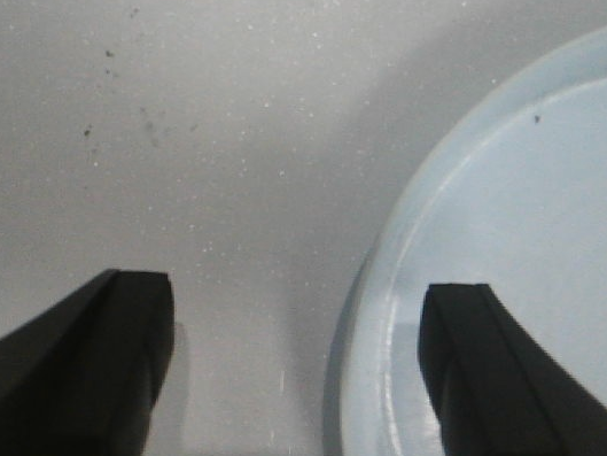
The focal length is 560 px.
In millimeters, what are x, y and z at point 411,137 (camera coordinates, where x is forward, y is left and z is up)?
(146, -28, 24)

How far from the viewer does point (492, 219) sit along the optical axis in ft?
0.49

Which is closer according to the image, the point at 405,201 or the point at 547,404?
the point at 547,404

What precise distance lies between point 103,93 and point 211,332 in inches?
2.61

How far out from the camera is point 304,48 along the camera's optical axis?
14.2 cm

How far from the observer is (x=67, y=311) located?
0.308ft

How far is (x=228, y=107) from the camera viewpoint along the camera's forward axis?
0.14m

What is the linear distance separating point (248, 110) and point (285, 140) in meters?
0.01

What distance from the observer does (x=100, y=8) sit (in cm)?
13.7

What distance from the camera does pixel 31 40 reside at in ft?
0.45

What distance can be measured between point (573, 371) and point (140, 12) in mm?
148

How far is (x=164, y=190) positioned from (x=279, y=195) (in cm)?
2.9

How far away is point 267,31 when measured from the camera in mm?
141

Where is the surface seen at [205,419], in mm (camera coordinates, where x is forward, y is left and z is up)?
(150, 25, -49)

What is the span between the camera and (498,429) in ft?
0.25

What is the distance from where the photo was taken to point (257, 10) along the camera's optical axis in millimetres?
140

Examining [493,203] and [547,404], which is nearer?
[547,404]

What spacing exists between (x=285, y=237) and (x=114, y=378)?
7.1 centimetres

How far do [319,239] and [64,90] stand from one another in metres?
0.07

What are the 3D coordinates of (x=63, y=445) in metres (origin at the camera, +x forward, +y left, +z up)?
(0.071, 0.029, -0.026)

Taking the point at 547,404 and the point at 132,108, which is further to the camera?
the point at 132,108
